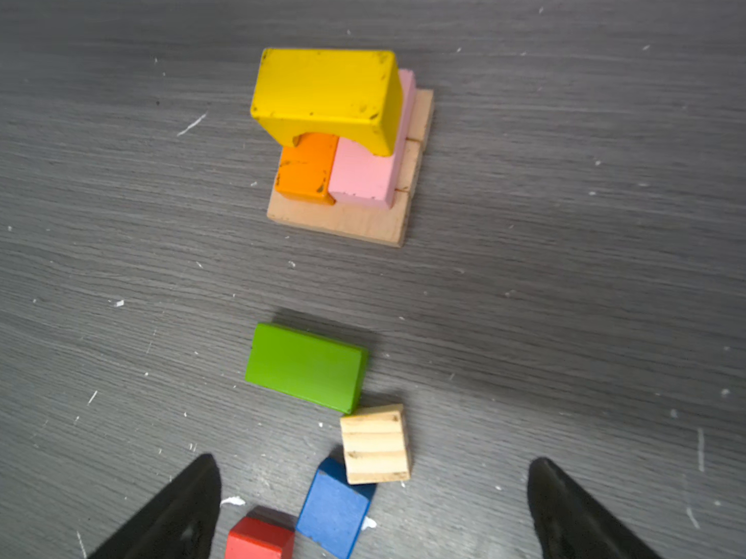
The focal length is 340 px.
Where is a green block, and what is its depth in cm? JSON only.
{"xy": [305, 366], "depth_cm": 17.3}
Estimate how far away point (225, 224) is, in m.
0.21
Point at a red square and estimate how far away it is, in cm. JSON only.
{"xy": [257, 550], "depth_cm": 16.9}
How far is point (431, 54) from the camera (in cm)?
19.1
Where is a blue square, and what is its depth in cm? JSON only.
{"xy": [333, 510], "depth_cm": 16.3}
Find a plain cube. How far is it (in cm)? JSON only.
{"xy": [375, 444], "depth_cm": 16.2}
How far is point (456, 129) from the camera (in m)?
0.18
